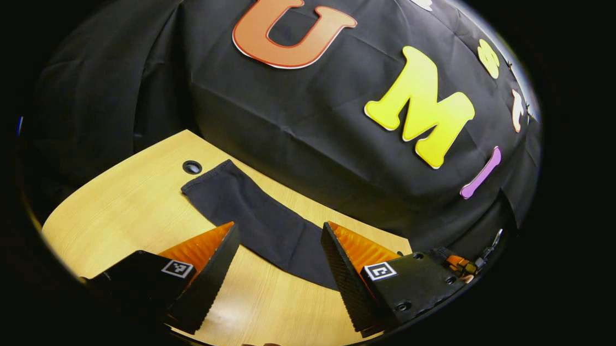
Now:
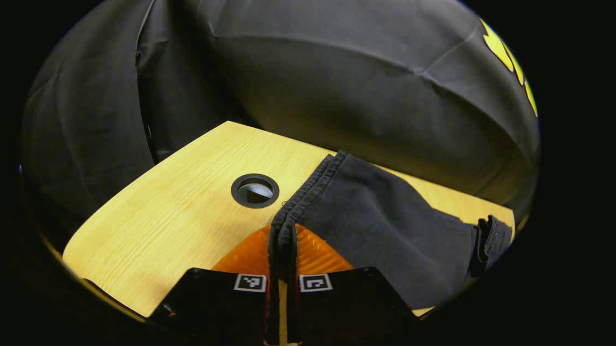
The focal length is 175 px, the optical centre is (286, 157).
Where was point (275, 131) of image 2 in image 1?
[210, 142]
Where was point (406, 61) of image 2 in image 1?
[279, 121]
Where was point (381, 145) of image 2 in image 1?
[257, 161]
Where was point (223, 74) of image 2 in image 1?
[190, 104]
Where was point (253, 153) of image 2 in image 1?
[193, 152]
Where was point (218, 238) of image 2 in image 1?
[171, 181]
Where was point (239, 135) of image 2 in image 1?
[189, 140]
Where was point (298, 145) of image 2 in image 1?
[218, 152]
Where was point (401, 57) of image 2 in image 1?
[276, 119]
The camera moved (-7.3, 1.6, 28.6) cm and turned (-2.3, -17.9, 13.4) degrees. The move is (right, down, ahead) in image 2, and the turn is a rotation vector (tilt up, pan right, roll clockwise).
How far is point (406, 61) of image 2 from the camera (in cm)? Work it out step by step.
Match in image 1: (279, 121)
Lens distortion: too large to triangulate
Depth by eye ≈ 16.7 cm
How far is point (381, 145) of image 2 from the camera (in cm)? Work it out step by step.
Match in image 1: (257, 161)
Lens distortion: too large to triangulate
Depth by eye ≈ 26.1 cm
